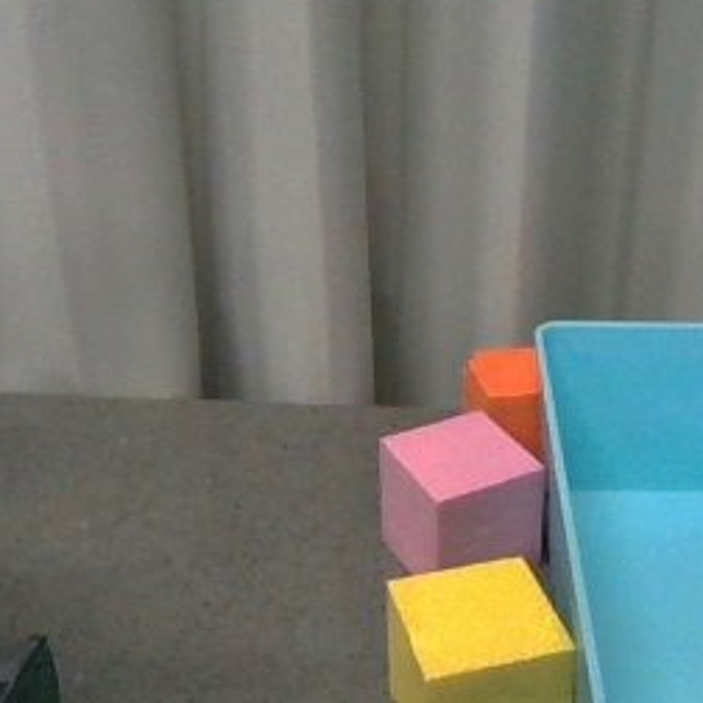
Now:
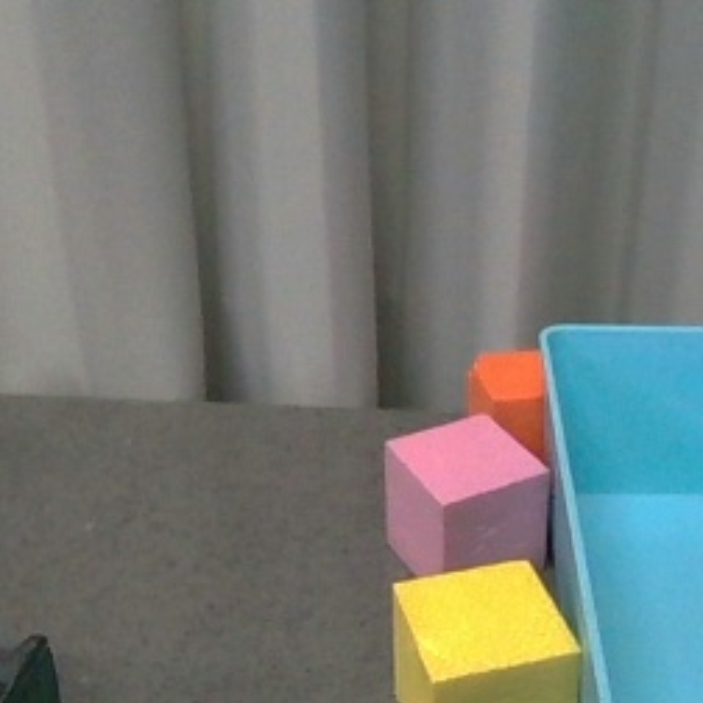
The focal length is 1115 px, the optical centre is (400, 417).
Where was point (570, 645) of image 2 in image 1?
[565, 643]
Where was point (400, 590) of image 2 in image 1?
[395, 587]
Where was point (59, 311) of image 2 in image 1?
[55, 309]
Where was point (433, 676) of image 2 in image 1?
[427, 674]
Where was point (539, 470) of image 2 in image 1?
[534, 467]
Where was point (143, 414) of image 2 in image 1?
[139, 412]
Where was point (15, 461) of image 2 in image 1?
[10, 460]
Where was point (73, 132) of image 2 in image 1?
[68, 129]
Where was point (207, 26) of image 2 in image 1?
[202, 23]
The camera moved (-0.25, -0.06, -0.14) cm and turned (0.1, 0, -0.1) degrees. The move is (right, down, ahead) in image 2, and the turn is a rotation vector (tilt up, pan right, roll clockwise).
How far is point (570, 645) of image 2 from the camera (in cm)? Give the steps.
Match in image 1: (565, 643)
Lens distortion: small
With the camera's turn undone = (565, 643) rotated by (-0.1, 0, 0.1) degrees = (565, 645)
Shift in x = 565 - 570 = -5 px, too small to triangulate
Depth ≈ 41.2 cm
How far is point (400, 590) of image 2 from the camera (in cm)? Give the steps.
Match in image 1: (395, 587)
Lens distortion: small
With the camera's turn undone = (395, 587) rotated by (-0.1, 0, 0.1) degrees = (395, 589)
Shift in x = 395 - 400 = -5 px, too small to triangulate
Depth ≈ 44.2 cm
